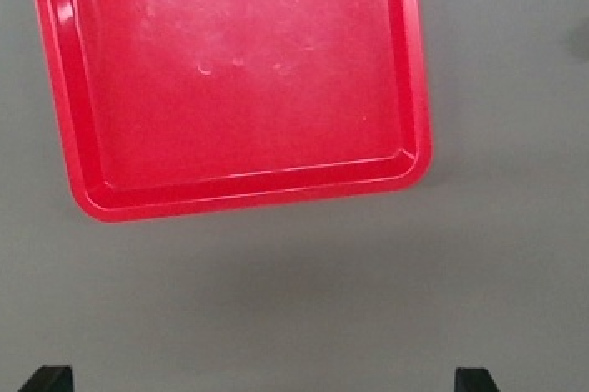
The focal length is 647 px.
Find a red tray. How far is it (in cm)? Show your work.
Pixel: (233, 57)
Edges: (51, 78), (421, 35)
Size in the image = sqrt((421 - 51)^2 + (78 - 35)^2) = 372 px
Actual size: about 33.4 cm
Depth = focal length * actual size / size in the image = 647 * 33.4 / 372 = 58.1 cm
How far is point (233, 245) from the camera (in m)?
0.638
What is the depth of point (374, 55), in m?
0.604
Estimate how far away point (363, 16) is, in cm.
59.8
